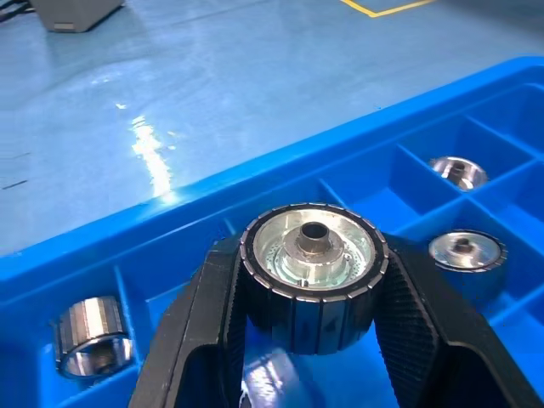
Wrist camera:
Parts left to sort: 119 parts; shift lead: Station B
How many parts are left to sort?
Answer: There are 119 parts left to sort.
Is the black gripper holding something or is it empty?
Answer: The gripper is holding a round metallic part between its two fingers.
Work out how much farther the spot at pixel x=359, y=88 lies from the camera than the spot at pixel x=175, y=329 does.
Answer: I'd say 263 mm.
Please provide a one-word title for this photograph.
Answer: Grasping
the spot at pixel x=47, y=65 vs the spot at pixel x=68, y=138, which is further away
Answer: The spot at pixel x=47, y=65, by depth.
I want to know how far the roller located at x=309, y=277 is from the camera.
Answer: It's 75 mm away.
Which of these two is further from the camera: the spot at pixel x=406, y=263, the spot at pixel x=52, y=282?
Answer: The spot at pixel x=52, y=282 is deeper.
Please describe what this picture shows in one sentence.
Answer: A black two-fingered gripper holds a cylindrical metal part with a dark ridged rim above a blue compartmented tray containing other metal parts.
